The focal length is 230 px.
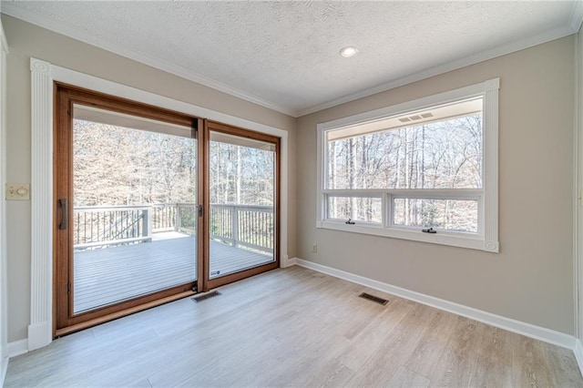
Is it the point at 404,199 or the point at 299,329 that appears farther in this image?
the point at 404,199

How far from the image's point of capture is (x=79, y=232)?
7.00 ft

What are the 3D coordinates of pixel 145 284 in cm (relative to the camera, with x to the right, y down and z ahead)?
(-163, 101, 262)

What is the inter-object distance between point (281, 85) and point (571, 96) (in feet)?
8.81

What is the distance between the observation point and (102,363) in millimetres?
1647

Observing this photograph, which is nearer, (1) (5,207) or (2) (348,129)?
(1) (5,207)

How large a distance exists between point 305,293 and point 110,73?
3.04 meters

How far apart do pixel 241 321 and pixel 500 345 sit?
2.17 meters

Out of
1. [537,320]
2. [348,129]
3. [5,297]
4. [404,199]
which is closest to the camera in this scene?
[5,297]

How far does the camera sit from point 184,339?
6.32 ft

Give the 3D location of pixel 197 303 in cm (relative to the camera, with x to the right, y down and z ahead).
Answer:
(-103, 120, 257)

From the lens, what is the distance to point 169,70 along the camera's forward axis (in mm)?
2531

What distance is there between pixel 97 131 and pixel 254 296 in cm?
234

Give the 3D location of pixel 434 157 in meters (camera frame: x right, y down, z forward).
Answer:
(1.60, -0.41, 2.64)

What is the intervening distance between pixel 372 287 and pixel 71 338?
305 centimetres

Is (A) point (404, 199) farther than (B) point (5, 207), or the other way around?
(A) point (404, 199)

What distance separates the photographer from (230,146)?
3.22 meters

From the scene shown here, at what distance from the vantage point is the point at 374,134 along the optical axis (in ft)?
10.4

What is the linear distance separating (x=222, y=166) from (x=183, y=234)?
99cm

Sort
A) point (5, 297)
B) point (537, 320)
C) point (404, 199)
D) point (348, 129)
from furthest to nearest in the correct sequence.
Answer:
point (348, 129) > point (404, 199) > point (537, 320) > point (5, 297)

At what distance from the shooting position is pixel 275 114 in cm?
369

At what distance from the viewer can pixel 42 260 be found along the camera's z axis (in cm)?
185

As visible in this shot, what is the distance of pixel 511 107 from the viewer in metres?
2.12
